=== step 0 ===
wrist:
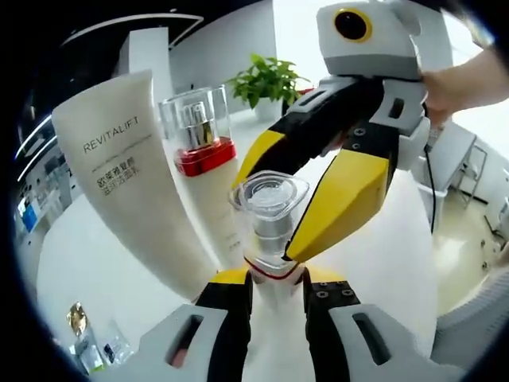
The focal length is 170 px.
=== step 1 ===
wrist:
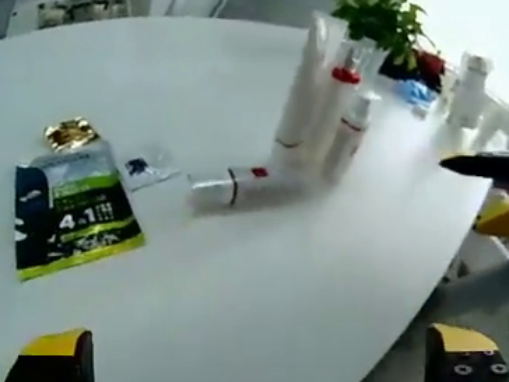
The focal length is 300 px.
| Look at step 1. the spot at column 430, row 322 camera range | 0.239 m |
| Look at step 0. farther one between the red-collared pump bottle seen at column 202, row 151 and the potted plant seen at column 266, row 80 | the potted plant |
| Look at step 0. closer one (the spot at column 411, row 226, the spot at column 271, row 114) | the spot at column 411, row 226 |
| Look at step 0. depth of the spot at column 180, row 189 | 0.089 m |
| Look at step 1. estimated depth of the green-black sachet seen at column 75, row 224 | 0.224 m |
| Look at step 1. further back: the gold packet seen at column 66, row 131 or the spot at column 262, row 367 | the gold packet seen at column 66, row 131 |
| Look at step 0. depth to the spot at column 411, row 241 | 0.160 m |
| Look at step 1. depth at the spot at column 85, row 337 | 0.087 m |
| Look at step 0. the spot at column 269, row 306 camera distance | 0.130 m |
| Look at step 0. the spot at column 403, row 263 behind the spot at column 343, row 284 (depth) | 0.062 m |
